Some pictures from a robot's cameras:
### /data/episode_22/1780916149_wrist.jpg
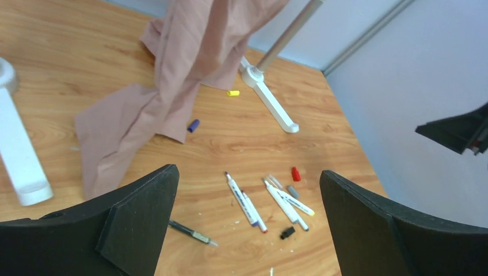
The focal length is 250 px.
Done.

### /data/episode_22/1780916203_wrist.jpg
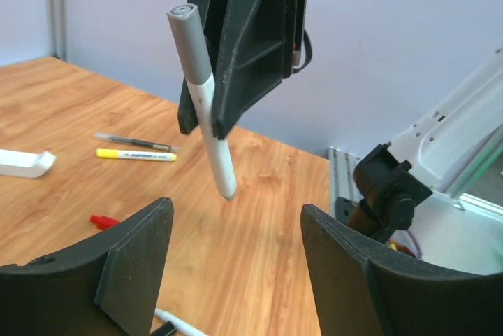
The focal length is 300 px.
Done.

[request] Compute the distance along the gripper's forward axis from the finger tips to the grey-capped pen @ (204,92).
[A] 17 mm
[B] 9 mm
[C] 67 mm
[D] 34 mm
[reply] D
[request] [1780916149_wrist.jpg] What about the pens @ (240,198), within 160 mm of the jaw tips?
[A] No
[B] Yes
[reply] A
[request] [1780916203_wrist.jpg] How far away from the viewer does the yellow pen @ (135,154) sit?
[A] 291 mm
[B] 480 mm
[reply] B
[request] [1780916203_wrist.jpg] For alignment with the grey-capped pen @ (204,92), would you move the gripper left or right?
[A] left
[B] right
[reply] A
